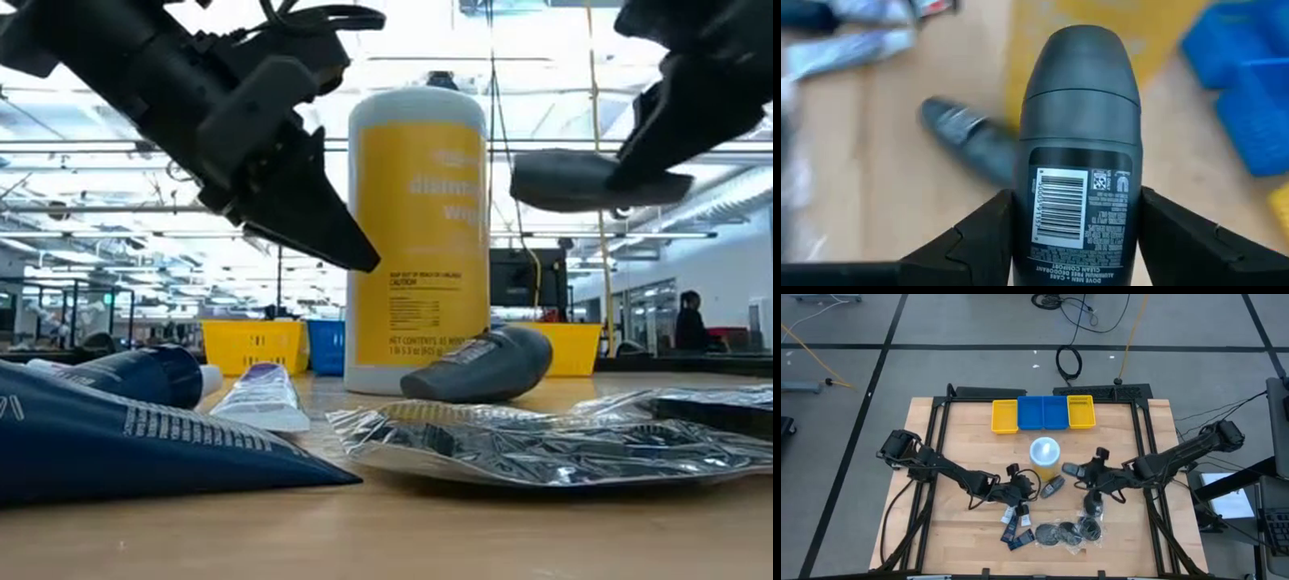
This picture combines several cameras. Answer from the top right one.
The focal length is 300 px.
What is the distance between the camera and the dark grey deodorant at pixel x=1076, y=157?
8 centimetres
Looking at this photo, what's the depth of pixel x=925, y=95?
28 centimetres
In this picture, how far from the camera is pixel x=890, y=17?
29 centimetres
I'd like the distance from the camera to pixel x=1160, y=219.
8 centimetres
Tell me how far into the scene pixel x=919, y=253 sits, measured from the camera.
6 centimetres
